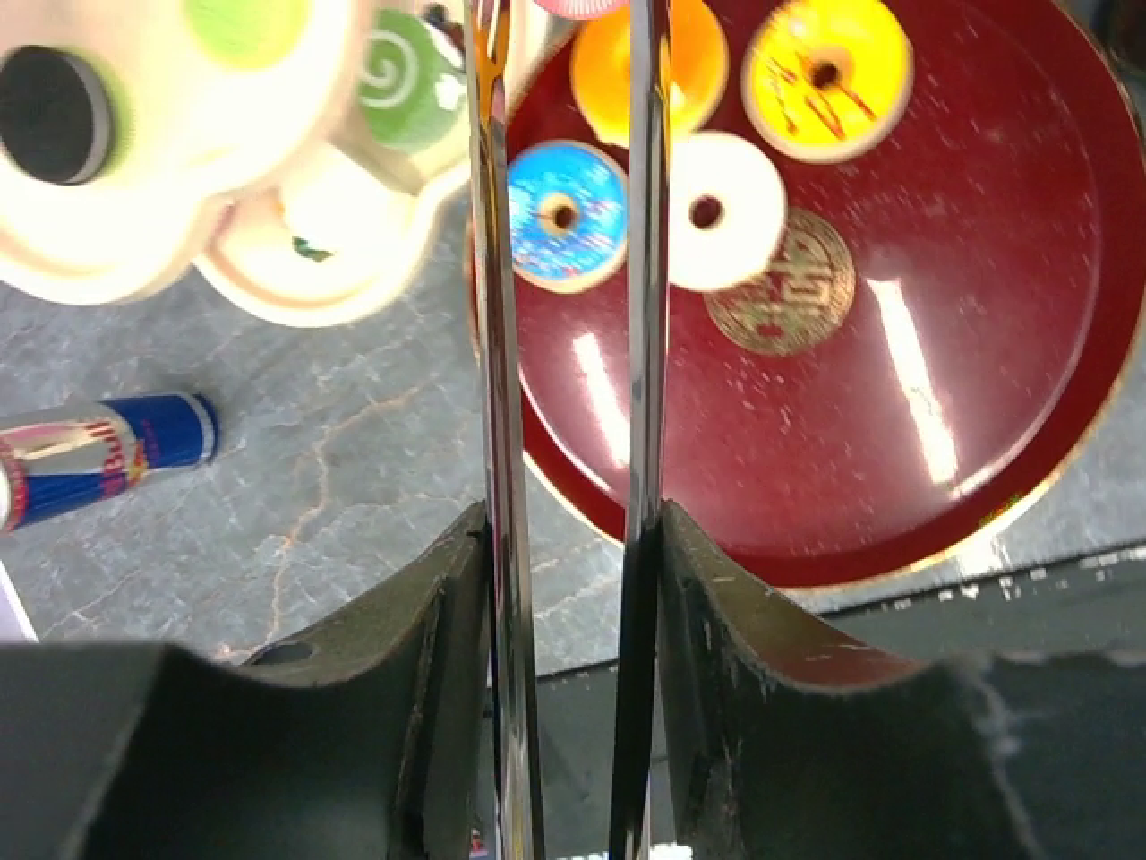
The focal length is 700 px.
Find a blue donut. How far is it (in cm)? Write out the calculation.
Position in the image: (559, 174)
Endpoints: (565, 141), (572, 277)
Apparent size = sqrt((572 - 565)^2 + (277 - 141)^2) = 136 px
Physical size ≈ 6.2 cm
Depth = focal length * physical size / apparent size = 700 * 6.2 / 136 = 31.9 cm
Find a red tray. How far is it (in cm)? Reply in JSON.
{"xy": [837, 461], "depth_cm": 35.0}
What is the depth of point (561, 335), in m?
0.369
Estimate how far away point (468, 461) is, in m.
0.398
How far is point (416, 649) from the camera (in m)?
0.077
